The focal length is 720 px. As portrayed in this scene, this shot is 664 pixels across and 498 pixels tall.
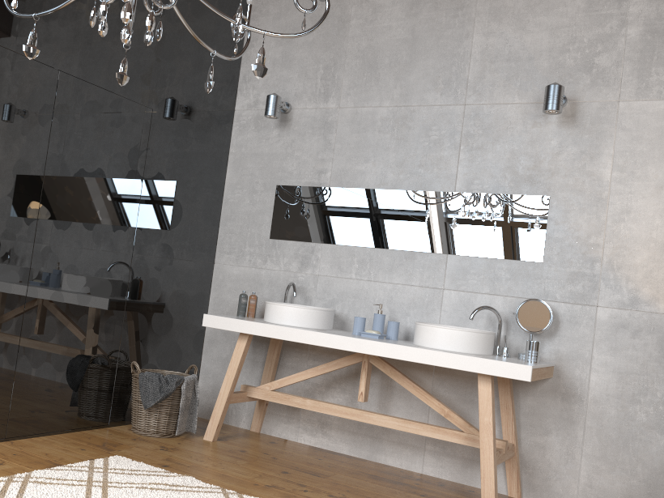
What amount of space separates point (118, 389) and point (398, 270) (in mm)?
1897

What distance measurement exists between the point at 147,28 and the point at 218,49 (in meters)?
2.54

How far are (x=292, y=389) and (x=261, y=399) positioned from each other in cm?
22

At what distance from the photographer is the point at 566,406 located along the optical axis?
13.0 feet

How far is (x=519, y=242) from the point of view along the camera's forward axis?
416 centimetres

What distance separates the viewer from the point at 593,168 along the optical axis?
403cm

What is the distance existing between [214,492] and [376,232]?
77.4 inches

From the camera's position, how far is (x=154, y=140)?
4518 millimetres

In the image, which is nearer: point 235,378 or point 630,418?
point 630,418

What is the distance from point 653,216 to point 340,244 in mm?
1839

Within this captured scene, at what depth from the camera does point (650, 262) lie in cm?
384

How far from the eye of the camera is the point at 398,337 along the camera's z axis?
175 inches

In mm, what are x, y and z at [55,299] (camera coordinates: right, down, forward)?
(-1536, 279, 3924)

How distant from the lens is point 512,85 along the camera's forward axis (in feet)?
14.1

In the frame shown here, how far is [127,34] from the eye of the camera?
8.96 feet

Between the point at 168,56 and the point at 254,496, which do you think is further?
the point at 168,56

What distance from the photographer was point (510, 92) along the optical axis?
14.1ft

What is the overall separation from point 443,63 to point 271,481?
2689 mm

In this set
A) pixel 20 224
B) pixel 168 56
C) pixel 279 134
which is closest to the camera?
pixel 20 224

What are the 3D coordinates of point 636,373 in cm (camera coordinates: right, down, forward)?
(158, 65, 381)

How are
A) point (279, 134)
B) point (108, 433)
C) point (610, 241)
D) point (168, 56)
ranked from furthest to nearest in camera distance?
1. point (279, 134)
2. point (168, 56)
3. point (108, 433)
4. point (610, 241)

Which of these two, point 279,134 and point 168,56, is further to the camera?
point 279,134

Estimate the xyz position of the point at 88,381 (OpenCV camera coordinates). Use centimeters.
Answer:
(-144, 79, 419)
